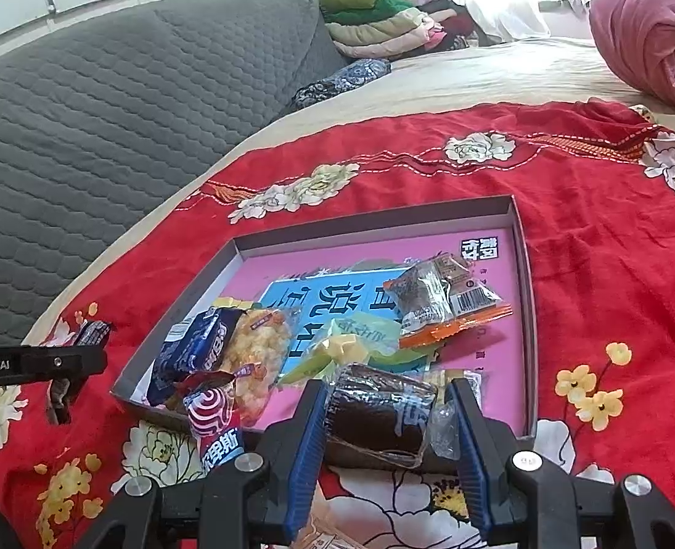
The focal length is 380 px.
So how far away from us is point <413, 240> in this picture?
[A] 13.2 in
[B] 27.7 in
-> [A] 13.2 in
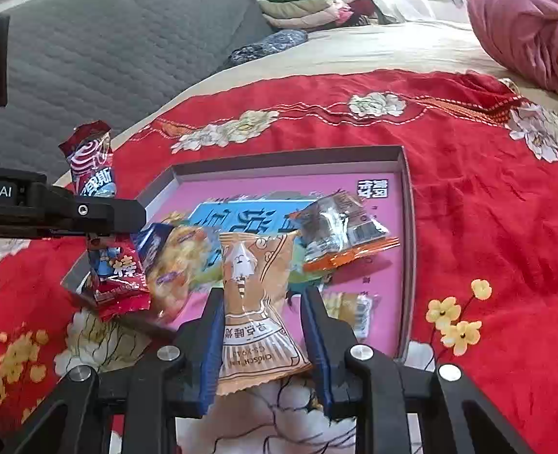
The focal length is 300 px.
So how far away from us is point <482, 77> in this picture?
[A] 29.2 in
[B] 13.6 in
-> [B] 13.6 in
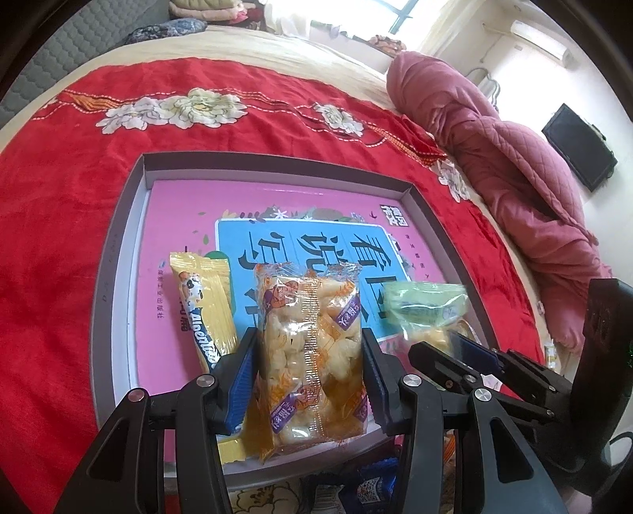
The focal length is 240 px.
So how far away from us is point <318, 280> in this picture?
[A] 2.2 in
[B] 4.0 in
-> [B] 4.0 in
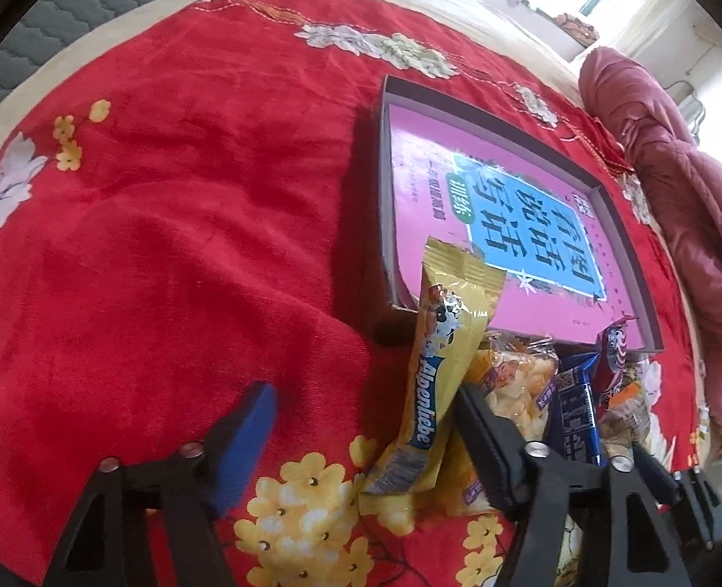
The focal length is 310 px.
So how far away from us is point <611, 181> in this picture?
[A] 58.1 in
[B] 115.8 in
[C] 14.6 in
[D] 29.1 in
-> [C] 14.6 in
